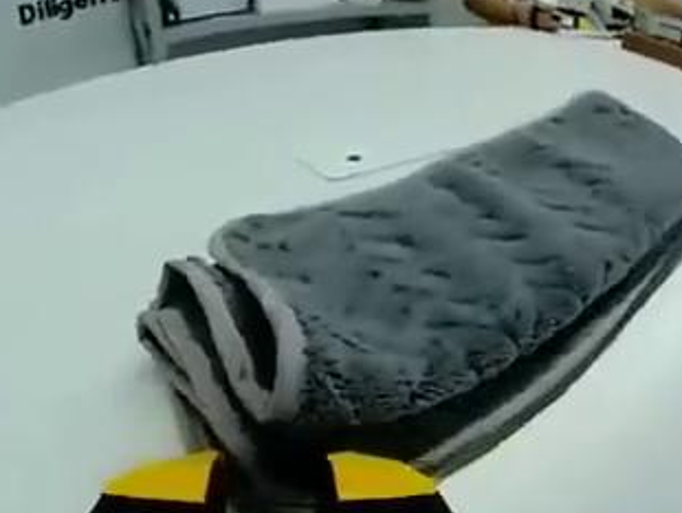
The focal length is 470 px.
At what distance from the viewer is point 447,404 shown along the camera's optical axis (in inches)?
5.63

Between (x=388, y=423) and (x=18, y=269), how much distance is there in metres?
0.230

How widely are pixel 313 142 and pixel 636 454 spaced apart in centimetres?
32.2

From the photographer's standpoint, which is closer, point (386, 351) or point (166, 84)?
point (386, 351)

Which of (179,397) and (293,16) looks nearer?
(179,397)

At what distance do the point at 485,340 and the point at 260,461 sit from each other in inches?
3.08

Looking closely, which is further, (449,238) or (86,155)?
(86,155)

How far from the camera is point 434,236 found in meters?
0.191

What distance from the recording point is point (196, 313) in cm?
15.4

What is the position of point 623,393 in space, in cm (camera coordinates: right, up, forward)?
(12.0, -5.6, 16.3)

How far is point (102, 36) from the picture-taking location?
1.954 m

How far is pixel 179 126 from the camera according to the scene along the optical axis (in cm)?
42.7

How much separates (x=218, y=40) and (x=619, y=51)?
77.46 inches

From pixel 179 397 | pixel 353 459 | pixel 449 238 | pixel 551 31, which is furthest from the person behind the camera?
pixel 551 31

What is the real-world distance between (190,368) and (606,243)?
176 millimetres

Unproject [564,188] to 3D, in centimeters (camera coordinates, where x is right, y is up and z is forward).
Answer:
(11.7, 3.4, 22.0)

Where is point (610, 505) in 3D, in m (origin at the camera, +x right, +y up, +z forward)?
(0.096, -0.083, 0.123)

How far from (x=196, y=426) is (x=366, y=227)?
0.105 m

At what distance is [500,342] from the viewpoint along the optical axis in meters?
0.145

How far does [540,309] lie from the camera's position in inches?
6.21

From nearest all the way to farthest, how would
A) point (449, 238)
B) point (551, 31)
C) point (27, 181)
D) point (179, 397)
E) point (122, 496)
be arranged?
point (122, 496) → point (179, 397) → point (449, 238) → point (27, 181) → point (551, 31)

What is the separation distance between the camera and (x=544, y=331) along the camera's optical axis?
0.508 ft

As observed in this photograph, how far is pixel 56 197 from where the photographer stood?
1.011ft
